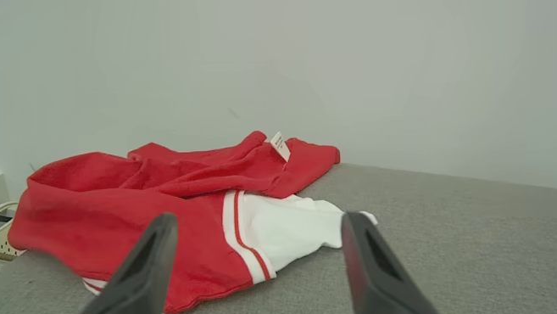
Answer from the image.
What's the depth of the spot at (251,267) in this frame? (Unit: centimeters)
26.7
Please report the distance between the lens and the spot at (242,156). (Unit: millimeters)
458
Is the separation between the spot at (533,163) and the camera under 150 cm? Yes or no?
Yes
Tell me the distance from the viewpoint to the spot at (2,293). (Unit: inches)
11.3
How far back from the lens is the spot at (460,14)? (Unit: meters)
0.583
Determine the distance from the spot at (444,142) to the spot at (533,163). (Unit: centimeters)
12.9
